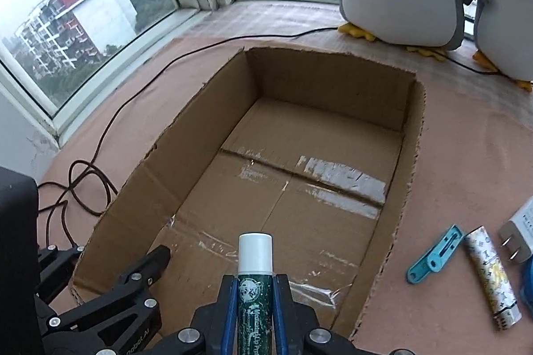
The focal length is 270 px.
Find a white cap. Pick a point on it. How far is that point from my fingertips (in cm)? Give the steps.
Where the fingertips would meet: at (256, 288), depth ≈ 12.9 cm
White cap: at (254, 251), depth ≈ 11.6 cm
Ahead = object depth − fingertip depth = 11.6 − 12.9 = -1.3 cm
Right of the fingertips ≈ -0.1 cm
Down from the fingertips ≈ -2.0 cm
Straight-line distance = √(ahead² + right² + down²) = √((-1.3)² + (-0.1)² + (-2.0)²) = 2.4 cm
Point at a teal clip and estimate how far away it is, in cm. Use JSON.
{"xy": [435, 255], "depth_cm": 14.4}
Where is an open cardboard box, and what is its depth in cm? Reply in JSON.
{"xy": [288, 189], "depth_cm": 21.5}
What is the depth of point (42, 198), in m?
0.311
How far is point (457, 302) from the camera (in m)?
0.147
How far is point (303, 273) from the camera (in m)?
0.183
